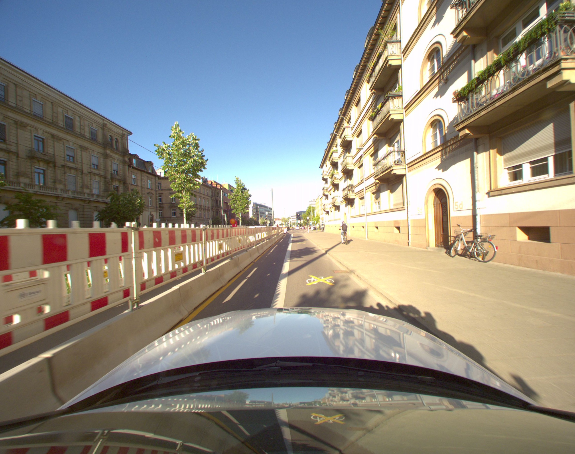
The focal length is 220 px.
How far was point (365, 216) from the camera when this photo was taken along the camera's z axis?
19283mm

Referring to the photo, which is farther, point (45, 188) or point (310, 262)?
point (45, 188)

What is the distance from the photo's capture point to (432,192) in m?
10.4

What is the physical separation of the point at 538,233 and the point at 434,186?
4529mm

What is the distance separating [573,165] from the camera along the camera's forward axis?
502cm

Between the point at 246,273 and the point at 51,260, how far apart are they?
5.57m

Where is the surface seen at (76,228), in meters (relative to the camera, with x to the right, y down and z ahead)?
(-28.82, 0.37, 28.81)

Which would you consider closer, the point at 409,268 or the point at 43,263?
the point at 43,263

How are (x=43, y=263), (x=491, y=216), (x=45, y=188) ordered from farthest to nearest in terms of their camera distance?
(x=45, y=188) > (x=491, y=216) > (x=43, y=263)

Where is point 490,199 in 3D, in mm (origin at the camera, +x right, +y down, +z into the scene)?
(6680, -879, 7232)

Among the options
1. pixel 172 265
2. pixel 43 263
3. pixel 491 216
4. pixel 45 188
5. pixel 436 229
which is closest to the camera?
pixel 43 263

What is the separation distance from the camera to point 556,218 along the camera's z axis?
17.6ft

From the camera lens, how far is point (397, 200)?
14184mm

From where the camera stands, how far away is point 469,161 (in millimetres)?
7960

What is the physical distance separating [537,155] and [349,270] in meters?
6.09

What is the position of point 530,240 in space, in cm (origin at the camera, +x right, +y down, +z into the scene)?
(677, 41, 610)

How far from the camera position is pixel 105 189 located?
33024 millimetres

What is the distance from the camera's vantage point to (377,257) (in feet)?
29.7

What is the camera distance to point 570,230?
512cm

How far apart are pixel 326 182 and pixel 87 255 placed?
44235mm

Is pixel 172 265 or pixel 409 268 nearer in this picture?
pixel 172 265

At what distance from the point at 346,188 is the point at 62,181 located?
3508cm

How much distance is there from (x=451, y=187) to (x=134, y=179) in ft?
155
